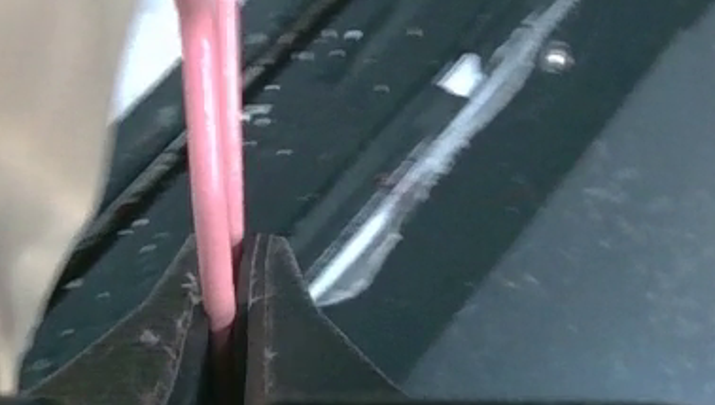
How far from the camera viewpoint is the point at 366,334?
29.2 centimetres

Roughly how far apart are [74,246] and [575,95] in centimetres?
20.2

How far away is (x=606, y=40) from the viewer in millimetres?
331

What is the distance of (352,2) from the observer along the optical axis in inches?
10.11

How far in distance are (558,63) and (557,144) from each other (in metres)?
0.032

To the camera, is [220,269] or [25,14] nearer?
[220,269]

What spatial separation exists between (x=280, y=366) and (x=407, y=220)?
20.7 cm

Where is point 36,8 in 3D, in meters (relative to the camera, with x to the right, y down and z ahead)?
(-0.081, -0.049, 0.197)

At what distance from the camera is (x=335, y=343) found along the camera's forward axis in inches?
3.73

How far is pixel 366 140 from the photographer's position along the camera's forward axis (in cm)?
27.3

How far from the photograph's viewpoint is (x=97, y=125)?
0.212 m

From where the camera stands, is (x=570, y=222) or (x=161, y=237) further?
(x=570, y=222)

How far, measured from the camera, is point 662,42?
0.353 metres

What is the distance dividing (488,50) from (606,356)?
166 millimetres

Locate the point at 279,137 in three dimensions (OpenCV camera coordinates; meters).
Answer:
(-0.025, -0.021, 0.253)

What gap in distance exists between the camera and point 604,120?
342 millimetres

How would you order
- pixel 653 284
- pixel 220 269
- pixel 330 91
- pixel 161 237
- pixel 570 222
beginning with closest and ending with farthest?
1. pixel 220 269
2. pixel 161 237
3. pixel 330 91
4. pixel 570 222
5. pixel 653 284

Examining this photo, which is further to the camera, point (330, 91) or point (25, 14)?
point (330, 91)

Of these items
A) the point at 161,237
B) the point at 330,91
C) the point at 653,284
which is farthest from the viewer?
the point at 653,284

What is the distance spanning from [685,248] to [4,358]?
315mm

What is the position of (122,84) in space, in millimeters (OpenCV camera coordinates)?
(-64, -32, 217)

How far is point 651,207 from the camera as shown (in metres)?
0.378
